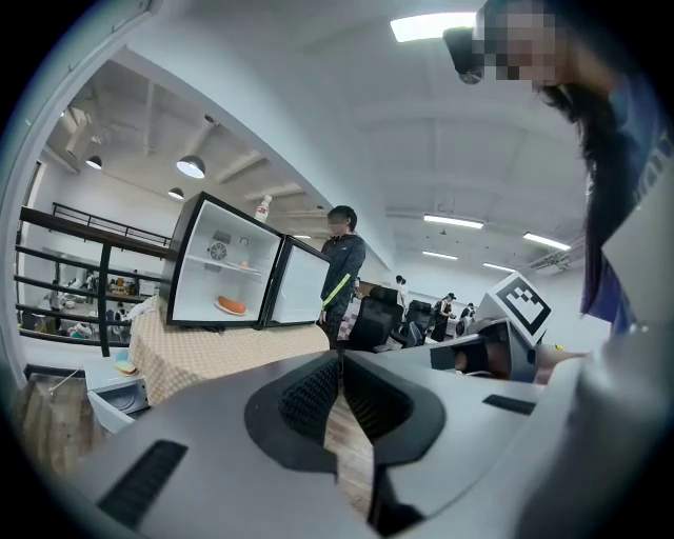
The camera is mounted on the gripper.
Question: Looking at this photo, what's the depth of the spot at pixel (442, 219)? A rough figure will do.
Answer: Estimated at 291 centimeters.

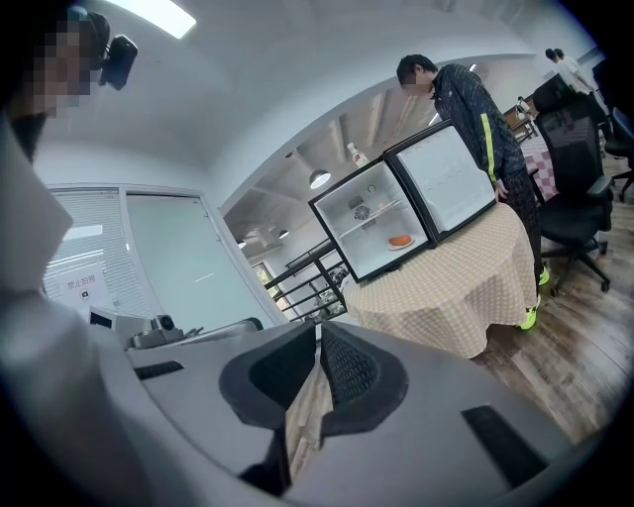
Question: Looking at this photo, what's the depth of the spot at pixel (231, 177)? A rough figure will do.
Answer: Estimated at 163 centimeters.

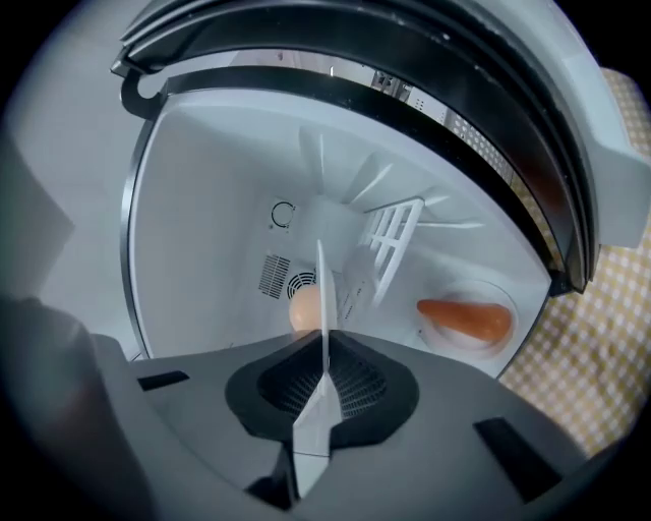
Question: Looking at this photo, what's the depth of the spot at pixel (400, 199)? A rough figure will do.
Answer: Estimated at 12 centimeters.

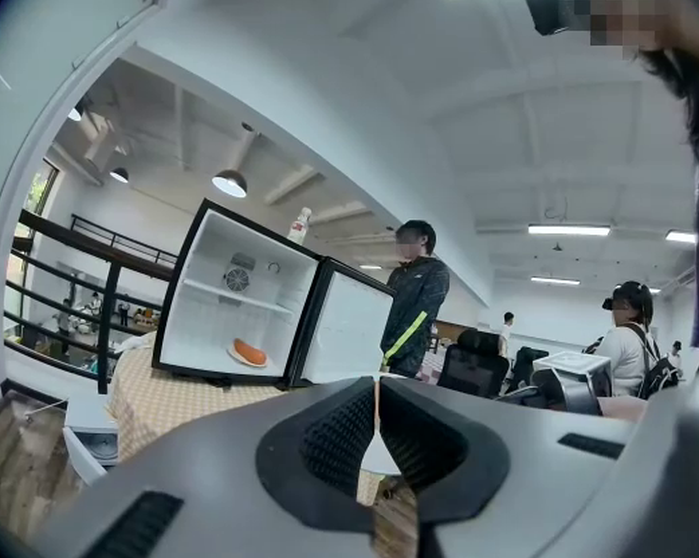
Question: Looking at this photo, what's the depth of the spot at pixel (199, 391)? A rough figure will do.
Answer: Estimated at 48 centimeters.

